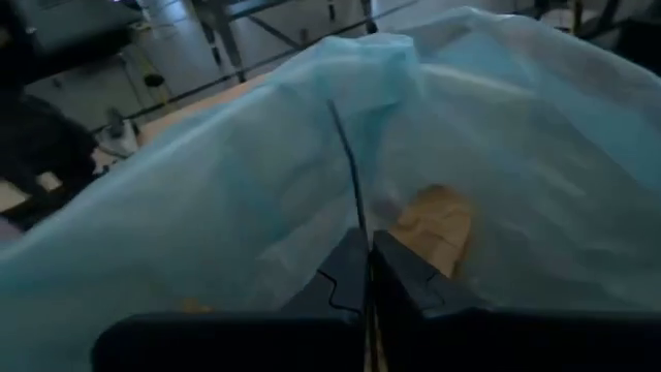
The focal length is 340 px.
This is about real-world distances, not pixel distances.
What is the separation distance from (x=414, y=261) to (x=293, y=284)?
12.4cm

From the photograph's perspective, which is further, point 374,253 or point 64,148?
point 64,148

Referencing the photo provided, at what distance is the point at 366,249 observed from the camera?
0.09 meters

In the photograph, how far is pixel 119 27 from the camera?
809mm

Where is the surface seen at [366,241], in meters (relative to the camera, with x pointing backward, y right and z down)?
(-0.094, 0.009, 0.015)

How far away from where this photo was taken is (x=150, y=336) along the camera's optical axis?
3.5cm

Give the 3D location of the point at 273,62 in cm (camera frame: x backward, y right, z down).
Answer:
(-236.6, -44.1, -88.8)

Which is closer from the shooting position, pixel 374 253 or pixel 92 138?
pixel 374 253

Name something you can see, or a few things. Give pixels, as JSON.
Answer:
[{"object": "thin dark twig", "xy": [353, 168]}]

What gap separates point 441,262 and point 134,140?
1.949ft

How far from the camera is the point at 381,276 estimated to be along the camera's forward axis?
84 mm

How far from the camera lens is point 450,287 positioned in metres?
0.07

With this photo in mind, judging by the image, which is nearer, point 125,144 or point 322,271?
point 322,271

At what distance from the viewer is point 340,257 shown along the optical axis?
0.08m

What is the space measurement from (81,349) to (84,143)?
1.382ft

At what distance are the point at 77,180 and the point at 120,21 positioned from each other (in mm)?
549

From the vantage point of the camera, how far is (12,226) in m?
0.44

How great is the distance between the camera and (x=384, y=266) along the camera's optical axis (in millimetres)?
81
